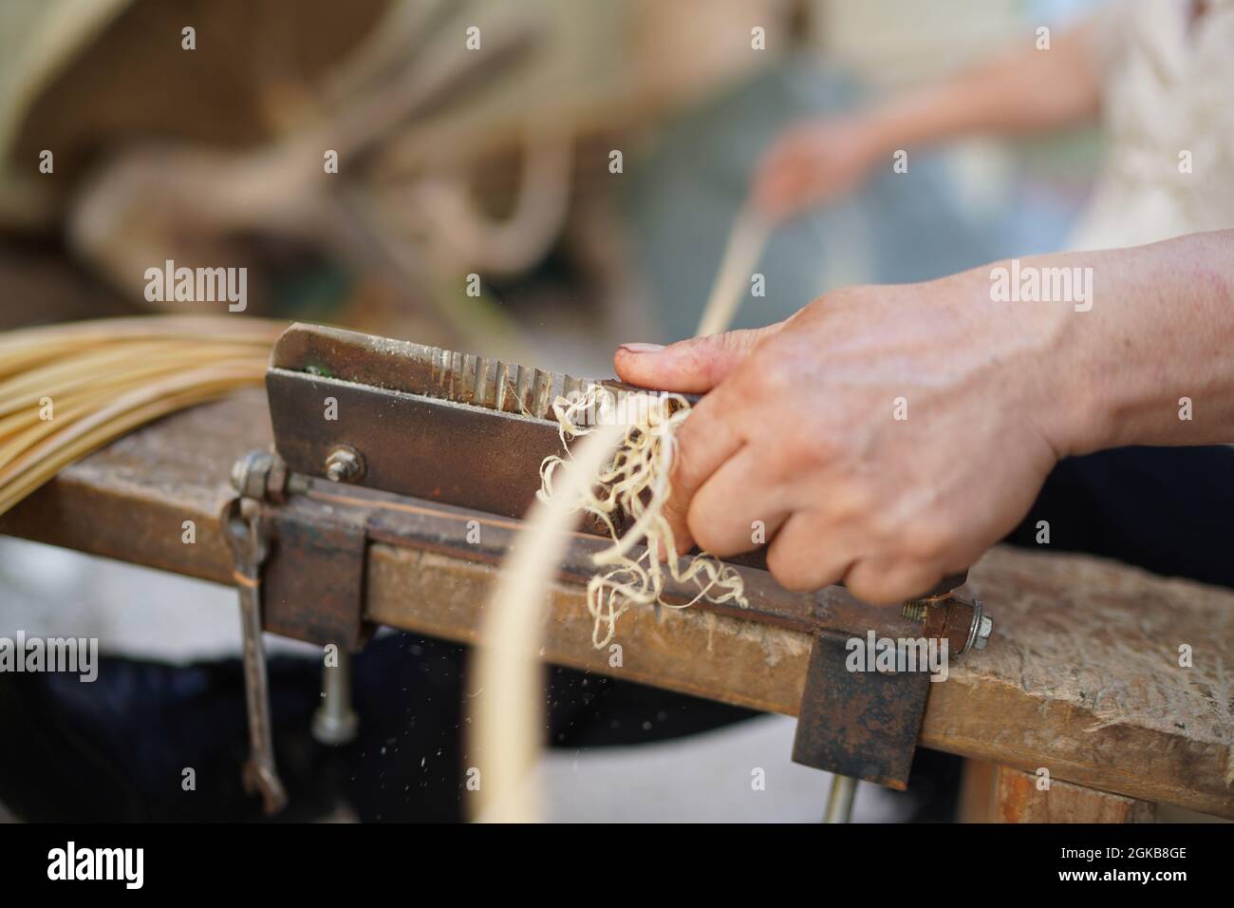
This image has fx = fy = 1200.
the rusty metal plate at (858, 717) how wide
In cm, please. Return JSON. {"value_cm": 5.7}
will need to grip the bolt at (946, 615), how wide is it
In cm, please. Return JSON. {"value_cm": 1.3}
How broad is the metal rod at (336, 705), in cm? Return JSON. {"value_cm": 1.4}
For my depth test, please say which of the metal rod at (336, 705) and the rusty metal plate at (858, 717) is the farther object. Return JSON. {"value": "metal rod"}
